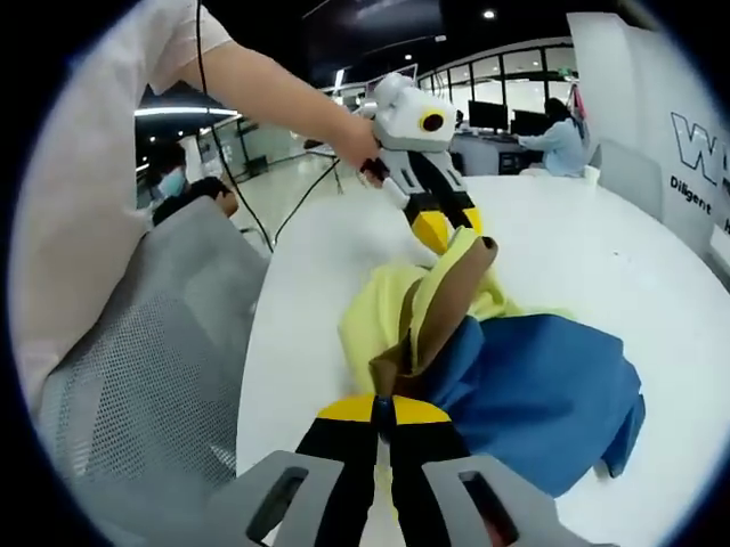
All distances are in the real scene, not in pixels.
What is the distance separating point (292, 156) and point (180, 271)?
19.421 feet

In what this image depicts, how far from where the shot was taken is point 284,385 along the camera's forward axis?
0.196 meters

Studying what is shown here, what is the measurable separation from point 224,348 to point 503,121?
10.753 ft

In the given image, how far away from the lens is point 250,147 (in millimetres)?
4545

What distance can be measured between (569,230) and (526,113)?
140.66 inches

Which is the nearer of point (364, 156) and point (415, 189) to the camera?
point (415, 189)

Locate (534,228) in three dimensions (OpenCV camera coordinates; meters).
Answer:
(0.282, -0.104, 0.363)

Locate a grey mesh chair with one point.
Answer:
[148, 342]

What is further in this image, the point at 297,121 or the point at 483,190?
the point at 483,190

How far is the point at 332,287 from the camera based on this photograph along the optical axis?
0.988ft

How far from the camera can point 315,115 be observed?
0.227 metres

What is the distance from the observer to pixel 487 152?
1801mm

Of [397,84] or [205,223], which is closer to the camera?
[397,84]

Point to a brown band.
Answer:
(456, 285)

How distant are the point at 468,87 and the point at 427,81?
1568 millimetres

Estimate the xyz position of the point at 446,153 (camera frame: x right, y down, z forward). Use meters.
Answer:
(0.080, -0.157, 0.246)

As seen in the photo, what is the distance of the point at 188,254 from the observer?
0.237 m

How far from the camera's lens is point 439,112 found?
0.183 metres

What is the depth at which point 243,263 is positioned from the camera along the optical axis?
325mm
